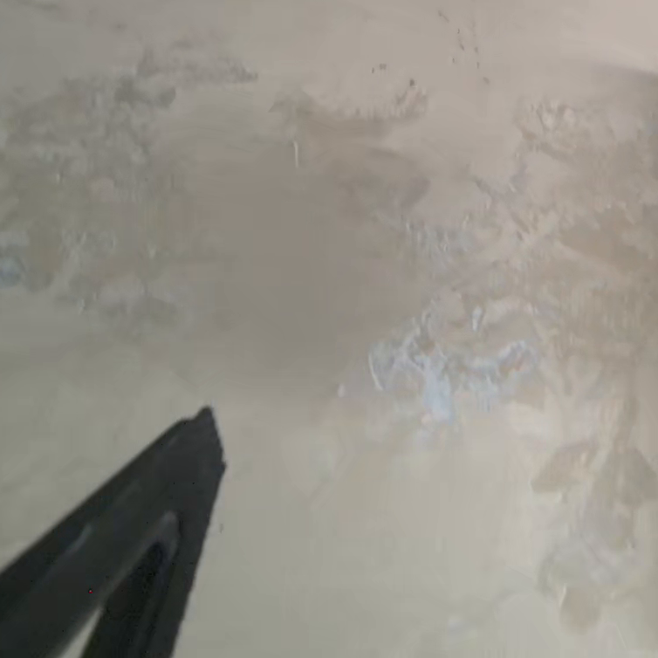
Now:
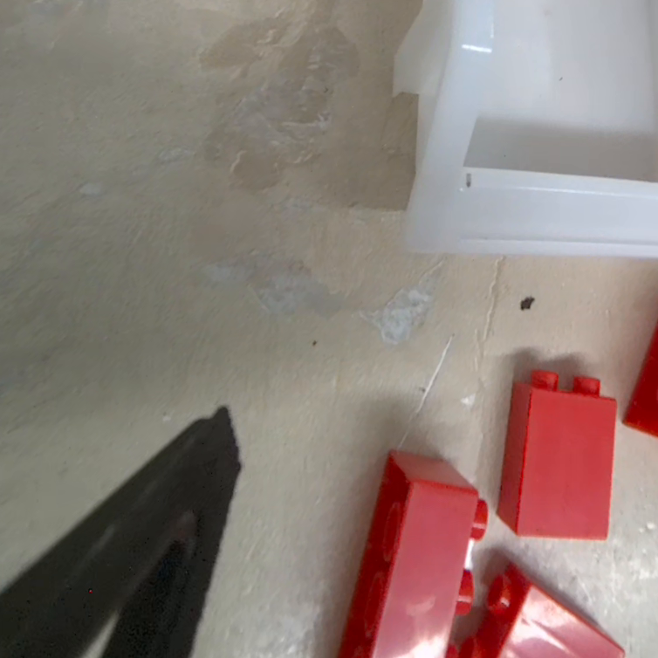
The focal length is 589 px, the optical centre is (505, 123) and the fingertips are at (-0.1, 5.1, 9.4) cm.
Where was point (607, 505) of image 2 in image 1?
out of view
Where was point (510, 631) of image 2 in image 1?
out of view
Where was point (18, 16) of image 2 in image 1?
[405, 446]
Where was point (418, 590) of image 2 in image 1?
out of view
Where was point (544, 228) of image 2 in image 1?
out of view
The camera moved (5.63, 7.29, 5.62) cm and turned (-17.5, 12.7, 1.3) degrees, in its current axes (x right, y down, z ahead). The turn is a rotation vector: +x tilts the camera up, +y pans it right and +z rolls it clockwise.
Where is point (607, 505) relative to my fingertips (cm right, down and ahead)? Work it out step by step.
In image 1: out of view, so can't triangulate
Estimated depth ≈ 18.4 cm
Right of the camera ≈ 3.2 cm
Down from the camera ≈ 11.2 cm
From the fingertips = (right, down, depth) - fingertips = (3.2, 11.2, 18.4) - (-0.1, 5.1, 9.4) = (3.3, 6.1, 9.0) cm
Between the fingers? no
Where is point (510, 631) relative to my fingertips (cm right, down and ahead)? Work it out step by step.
In image 1: out of view, so can't triangulate
Estimated depth ≈ 16.7 cm
Right of the camera ≈ 0.2 cm
Down from the camera ≈ 13.5 cm
From the fingertips = (right, down, depth) - fingertips = (0.2, 13.5, 16.7) - (-0.1, 5.1, 9.4) = (0.3, 8.4, 7.3) cm
Between the fingers? no
